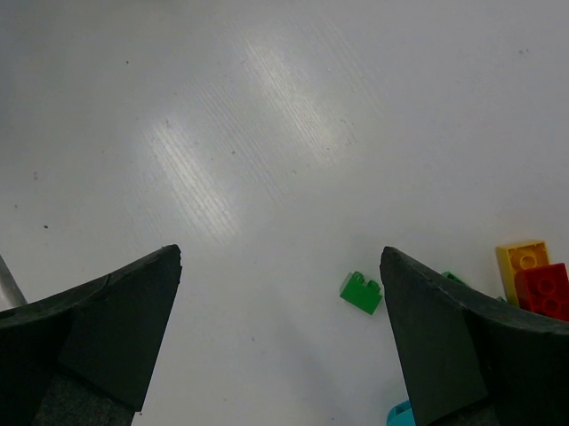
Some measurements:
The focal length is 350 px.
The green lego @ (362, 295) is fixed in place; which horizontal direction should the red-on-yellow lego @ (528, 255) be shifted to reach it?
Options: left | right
left
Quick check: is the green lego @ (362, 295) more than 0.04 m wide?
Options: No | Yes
No
